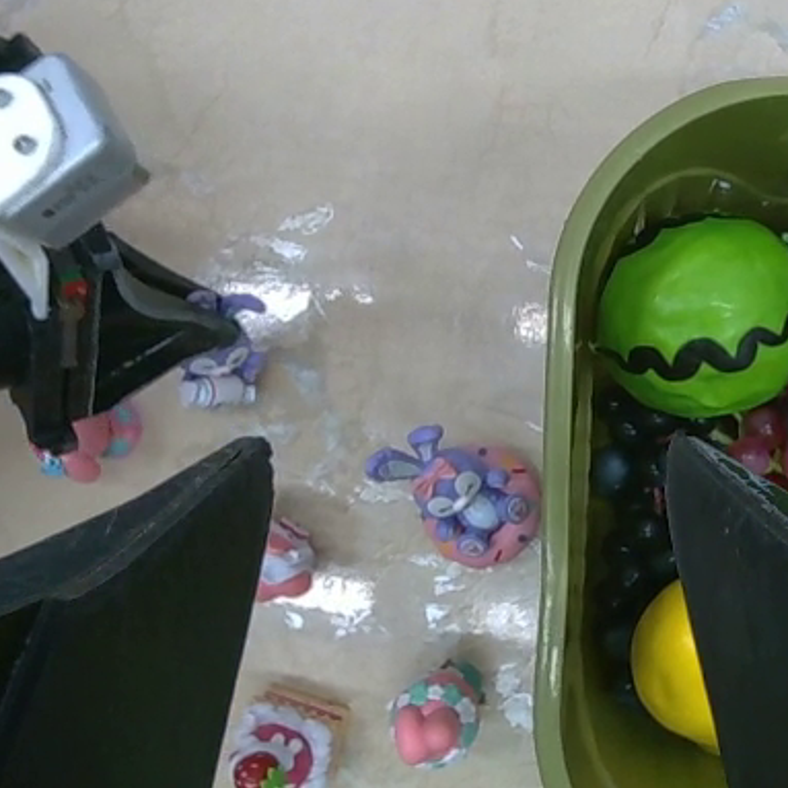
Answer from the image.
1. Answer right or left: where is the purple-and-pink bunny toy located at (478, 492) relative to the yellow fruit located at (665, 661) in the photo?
left
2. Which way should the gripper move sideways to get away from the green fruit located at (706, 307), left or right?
left
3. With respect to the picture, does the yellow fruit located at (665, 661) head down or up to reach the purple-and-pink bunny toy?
up
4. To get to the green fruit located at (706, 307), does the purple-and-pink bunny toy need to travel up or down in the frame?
up
